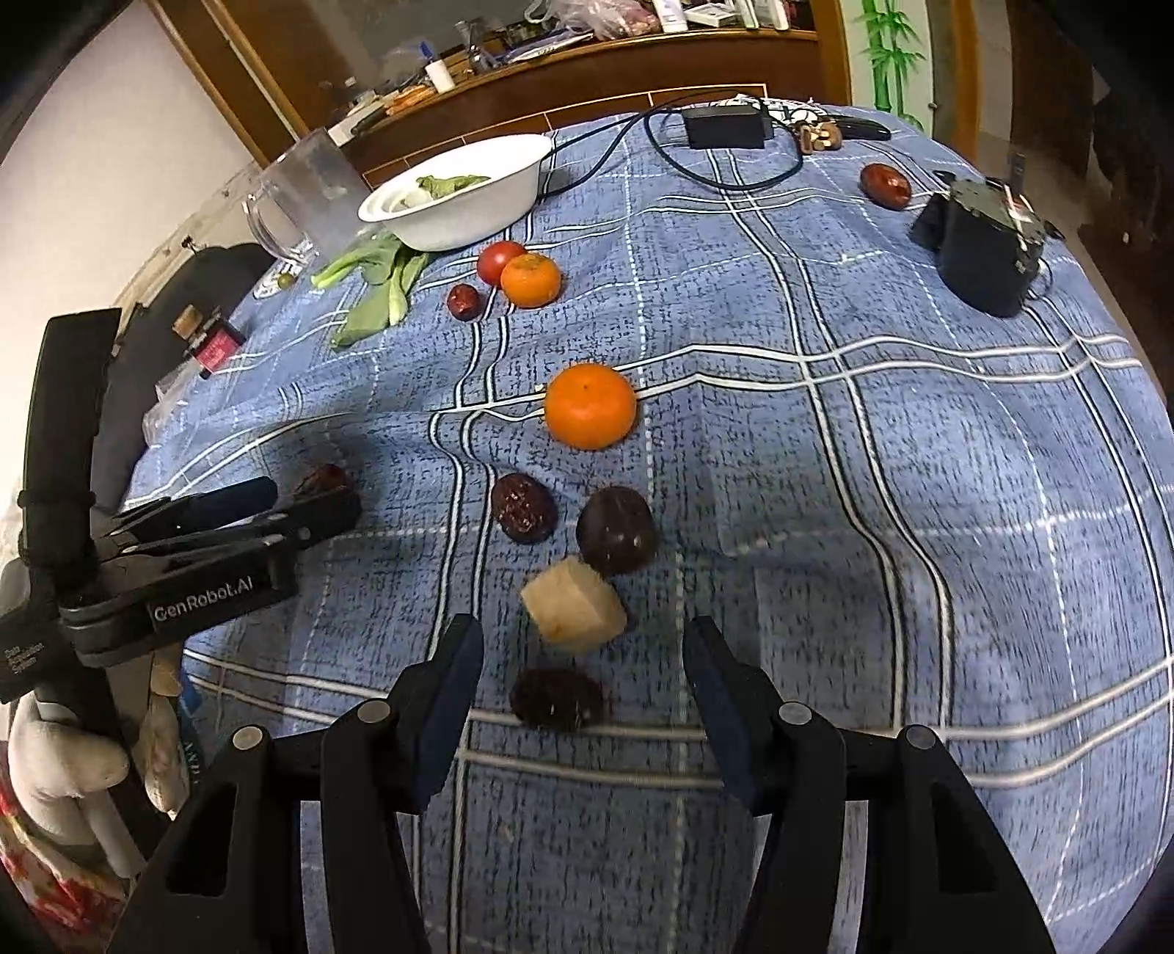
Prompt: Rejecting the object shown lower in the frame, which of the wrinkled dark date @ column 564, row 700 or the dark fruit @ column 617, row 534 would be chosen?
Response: The dark fruit.

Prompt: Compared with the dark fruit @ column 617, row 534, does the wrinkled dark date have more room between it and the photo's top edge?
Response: Yes.

